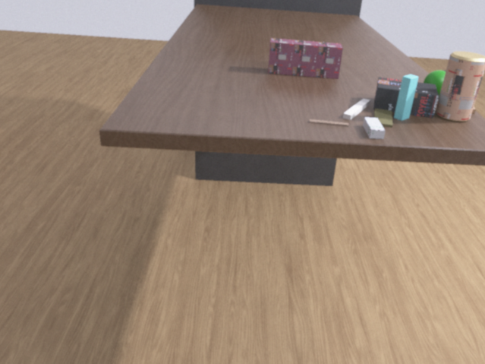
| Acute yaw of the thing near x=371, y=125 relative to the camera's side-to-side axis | 88 deg |
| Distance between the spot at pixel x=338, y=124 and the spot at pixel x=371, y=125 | 6 centimetres |
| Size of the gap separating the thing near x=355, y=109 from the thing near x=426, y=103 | 1 centimetre |
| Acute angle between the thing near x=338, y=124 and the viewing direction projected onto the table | 84 deg |
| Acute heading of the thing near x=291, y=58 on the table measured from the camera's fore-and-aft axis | 86 deg |
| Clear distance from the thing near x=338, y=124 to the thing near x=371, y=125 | 3 centimetres |
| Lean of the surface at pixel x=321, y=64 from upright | 0 deg |
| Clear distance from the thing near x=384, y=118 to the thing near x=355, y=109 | 2 centimetres |
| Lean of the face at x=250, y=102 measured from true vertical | 90 deg |
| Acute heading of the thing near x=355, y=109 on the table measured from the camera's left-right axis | 58 deg |
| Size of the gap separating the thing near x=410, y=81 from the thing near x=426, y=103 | 1 centimetre |
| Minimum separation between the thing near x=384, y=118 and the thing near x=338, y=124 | 5 centimetres |
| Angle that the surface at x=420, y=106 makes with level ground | 90 deg |
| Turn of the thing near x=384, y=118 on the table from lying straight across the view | 75 deg |
